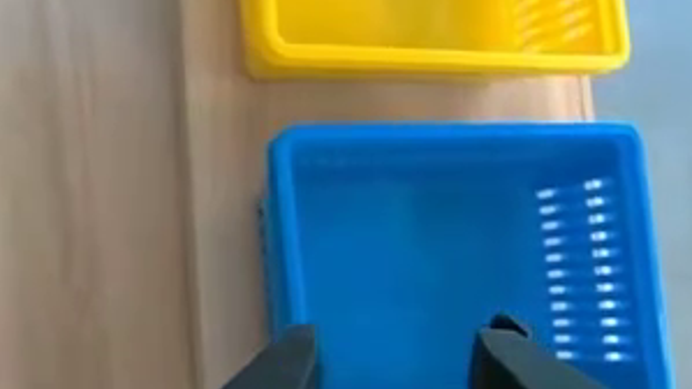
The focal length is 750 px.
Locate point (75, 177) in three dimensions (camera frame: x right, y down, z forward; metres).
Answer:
(-0.112, -0.007, 0.308)

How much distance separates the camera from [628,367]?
31.3 cm

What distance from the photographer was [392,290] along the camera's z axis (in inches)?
13.64

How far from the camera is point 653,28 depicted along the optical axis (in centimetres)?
181.4

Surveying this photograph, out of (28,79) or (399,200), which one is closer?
(28,79)

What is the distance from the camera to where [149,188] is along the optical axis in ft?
1.052

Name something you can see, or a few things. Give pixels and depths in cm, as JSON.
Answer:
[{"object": "blue basket", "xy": [454, 279], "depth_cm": 35.4}]

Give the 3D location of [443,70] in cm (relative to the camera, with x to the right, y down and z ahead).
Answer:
(4.0, -5.1, 31.6)

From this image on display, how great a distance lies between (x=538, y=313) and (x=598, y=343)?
0.109 feet

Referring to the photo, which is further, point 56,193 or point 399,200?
point 399,200

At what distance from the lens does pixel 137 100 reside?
1.060 ft

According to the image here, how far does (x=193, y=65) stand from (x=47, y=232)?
3.80 inches

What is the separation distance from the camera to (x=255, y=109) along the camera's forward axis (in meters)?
0.346

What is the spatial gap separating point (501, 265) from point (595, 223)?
4.8 centimetres

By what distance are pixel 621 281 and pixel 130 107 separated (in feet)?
0.724

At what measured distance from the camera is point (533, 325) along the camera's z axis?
0.352 m

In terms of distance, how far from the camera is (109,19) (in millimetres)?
322
